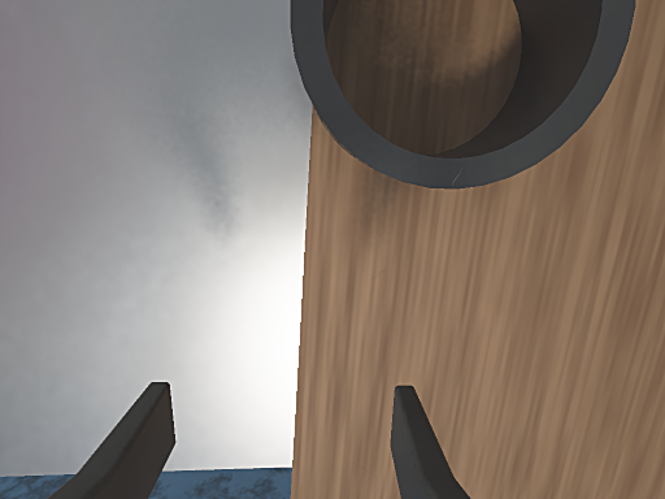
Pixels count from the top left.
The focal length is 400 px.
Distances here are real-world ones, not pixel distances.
A straight line from the spot at pixel (307, 205) to the spot at pixel (585, 352) would be 6 inches long.
A straight line from the spot at pixel (168, 27) to the spot at pixel (272, 477) would be 24 inches long.
A straight line from the spot at pixel (586, 411) to the spot at pixel (33, 170) would be 11 inches long.
Relative to the camera, the spot at pixel (272, 477) sits at a depth of 23 inches.
Looking at the spot at pixel (514, 277) and the spot at pixel (168, 27), the camera sits closer to the spot at pixel (168, 27).
